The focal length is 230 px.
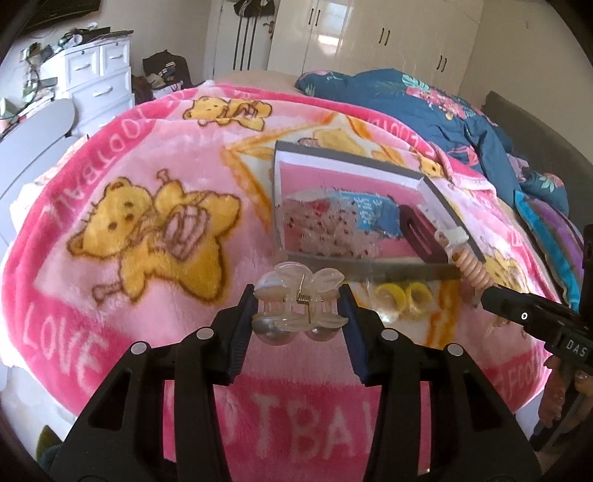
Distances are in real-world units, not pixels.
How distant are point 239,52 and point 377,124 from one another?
9.906ft

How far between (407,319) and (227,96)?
65.3cm

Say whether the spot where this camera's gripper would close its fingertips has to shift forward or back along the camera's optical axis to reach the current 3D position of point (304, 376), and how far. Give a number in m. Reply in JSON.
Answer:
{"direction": "forward", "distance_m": 0.022}

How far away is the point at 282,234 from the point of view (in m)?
0.23

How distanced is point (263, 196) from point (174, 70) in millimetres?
2035

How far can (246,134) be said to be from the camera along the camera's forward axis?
418 mm

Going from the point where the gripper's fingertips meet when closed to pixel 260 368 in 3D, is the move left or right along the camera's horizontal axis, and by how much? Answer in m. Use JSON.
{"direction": "left", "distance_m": 0.026}

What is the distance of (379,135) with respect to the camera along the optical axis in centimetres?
54.2

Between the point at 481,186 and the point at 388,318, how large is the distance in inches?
23.98

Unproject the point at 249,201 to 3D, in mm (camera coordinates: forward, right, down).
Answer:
(284, -59, -44)

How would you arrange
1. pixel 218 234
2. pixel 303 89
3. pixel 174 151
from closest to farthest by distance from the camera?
pixel 218 234 < pixel 174 151 < pixel 303 89

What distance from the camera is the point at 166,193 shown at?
0.27 meters

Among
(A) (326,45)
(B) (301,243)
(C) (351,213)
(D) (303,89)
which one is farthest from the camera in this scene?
(A) (326,45)

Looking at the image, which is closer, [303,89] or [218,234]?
[218,234]

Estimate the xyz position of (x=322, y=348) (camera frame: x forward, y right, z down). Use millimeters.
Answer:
(173, 22, 93)

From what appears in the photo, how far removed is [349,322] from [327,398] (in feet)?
0.33

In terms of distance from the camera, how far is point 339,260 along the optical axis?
19.4 centimetres

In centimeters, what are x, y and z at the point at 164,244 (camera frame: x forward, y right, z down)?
(20.1, -13.1, 0.8)

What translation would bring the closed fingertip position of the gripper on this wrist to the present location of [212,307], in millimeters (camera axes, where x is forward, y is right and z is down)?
(42, -68, 24)

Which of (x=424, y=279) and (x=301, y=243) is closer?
(x=301, y=243)

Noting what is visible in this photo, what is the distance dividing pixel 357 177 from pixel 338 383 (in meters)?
0.33

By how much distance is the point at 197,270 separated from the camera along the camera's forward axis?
0.19 meters

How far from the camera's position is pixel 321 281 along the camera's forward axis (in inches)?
4.31

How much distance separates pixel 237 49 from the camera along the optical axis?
7.533ft

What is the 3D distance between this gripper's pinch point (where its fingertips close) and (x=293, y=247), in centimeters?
8.5

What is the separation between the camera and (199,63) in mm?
2259
